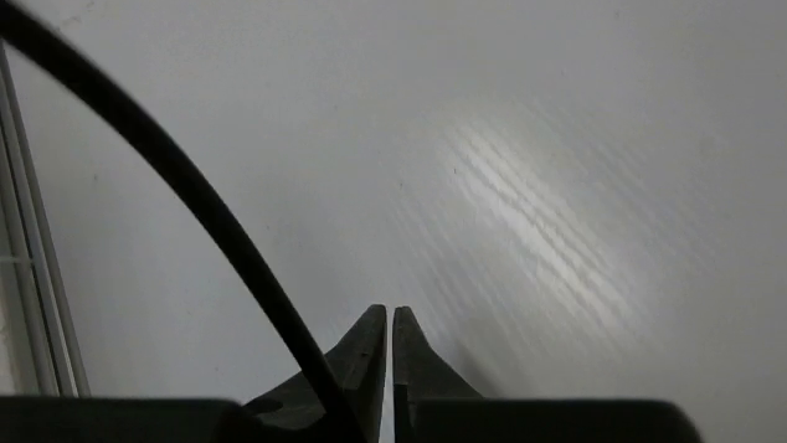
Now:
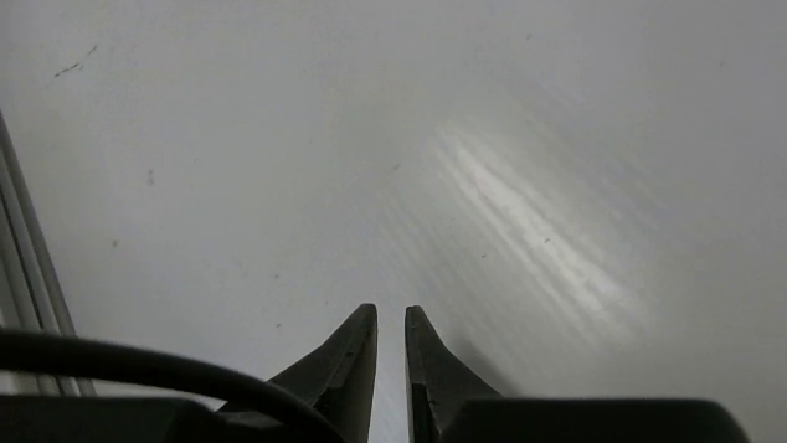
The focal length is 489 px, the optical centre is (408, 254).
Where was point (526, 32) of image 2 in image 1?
[457, 3]
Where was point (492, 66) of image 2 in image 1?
[425, 32]
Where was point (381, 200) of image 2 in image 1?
[322, 147]
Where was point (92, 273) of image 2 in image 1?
[75, 210]
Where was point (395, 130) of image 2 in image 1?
[339, 87]
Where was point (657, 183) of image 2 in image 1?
[547, 134]
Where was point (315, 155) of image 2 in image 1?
[272, 108]
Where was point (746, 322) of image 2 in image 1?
[605, 253]
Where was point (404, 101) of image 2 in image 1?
[349, 61]
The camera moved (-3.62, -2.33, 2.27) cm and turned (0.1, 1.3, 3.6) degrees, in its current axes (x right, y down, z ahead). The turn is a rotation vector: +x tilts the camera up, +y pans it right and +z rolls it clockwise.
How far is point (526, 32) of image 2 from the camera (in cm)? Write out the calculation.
Match in image 1: (457, 3)
Lens distortion: small
Corrected for the turn = (457, 3) rotated by (-0.1, -1.3, -3.6) degrees = (430, 2)
Parallax in x = 430 − 526 = -96 px
Pixels from centre = 430 − 408 = 22 px
Depth = (focal length × move right − pixels from centre × move ahead) ÷ parallax = (489 × (-3.62) − 22 × 2.27) ÷ (-96) = (-1770.18 − 49.94) ÷ (-96) = -1820.12 ÷ (-96) = 19.0 cm
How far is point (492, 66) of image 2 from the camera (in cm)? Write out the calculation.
Match in image 1: (425, 32)
Lens distortion: small
Corrected for the turn = (425, 32) rotated by (-0.1, -1.3, -3.6) degrees = (400, 33)
Parallax in x = 400 − 492 = -92 px
Pixels from centre = 400 − 408 = -8 px
Depth = (focal length × move right − pixels from centre × move ahead) ÷ parallax = (489 × (-3.62) − (-8) × 2.27) ÷ (-92) = (-1770.18 − (-18.16)) ÷ (-92) = -1752.02 ÷ (-92) = 19.0 cm
